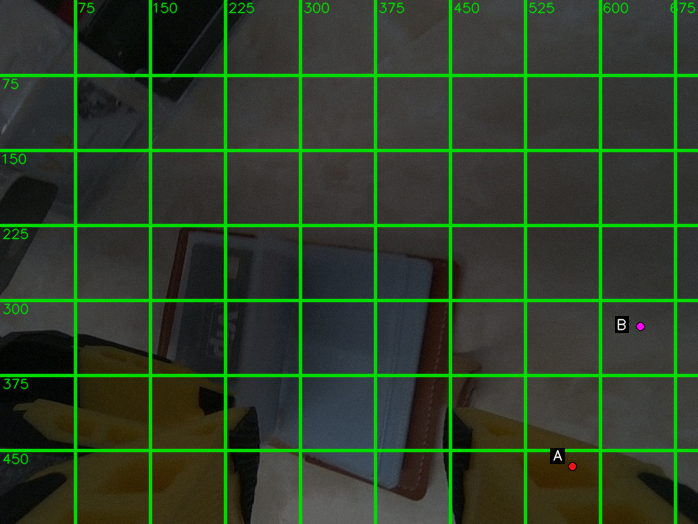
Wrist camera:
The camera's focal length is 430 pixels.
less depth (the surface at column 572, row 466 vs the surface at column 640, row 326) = surface at column 572, row 466
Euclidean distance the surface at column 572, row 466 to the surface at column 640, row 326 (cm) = 11.9
